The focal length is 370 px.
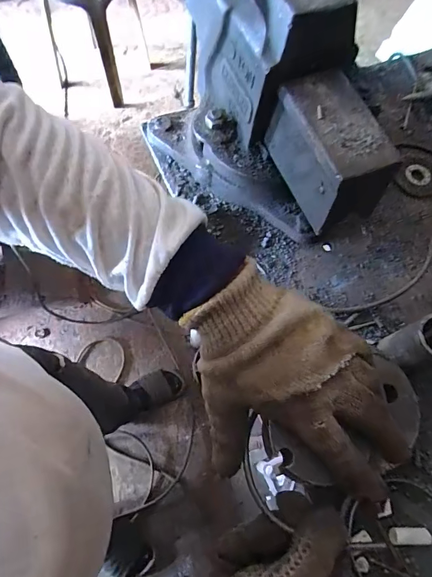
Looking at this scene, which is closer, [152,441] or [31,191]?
[31,191]

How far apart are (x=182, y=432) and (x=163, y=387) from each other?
152 mm

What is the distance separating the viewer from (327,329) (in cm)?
26.0

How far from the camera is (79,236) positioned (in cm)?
24.1

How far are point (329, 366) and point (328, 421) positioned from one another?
3.5 centimetres

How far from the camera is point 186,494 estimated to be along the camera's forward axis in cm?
109.7

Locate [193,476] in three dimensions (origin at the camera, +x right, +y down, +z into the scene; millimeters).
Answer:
(-68, 561, 1107)

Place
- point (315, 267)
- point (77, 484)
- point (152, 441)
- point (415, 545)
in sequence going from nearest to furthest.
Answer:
point (77, 484)
point (415, 545)
point (315, 267)
point (152, 441)

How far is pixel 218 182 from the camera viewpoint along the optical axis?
40.9cm

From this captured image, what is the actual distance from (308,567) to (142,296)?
0.649 ft

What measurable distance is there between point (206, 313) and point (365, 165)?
0.573ft

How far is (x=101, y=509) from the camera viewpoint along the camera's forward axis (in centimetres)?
27.7

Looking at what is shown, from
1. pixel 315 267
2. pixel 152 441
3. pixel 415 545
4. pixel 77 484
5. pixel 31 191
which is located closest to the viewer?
pixel 31 191

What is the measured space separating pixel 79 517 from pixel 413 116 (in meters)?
0.580

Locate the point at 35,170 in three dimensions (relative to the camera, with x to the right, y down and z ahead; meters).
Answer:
(-0.107, -0.070, 0.219)

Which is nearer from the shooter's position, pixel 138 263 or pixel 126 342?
pixel 138 263

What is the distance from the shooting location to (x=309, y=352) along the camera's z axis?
25.0cm

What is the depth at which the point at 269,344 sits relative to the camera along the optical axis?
0.249 meters

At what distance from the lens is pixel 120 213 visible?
0.791 feet

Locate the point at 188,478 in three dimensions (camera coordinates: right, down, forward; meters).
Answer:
(-0.082, 0.568, 1.107)

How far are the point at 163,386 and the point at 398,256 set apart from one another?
930 millimetres

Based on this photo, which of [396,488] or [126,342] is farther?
[126,342]

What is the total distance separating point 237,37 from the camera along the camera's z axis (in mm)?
322
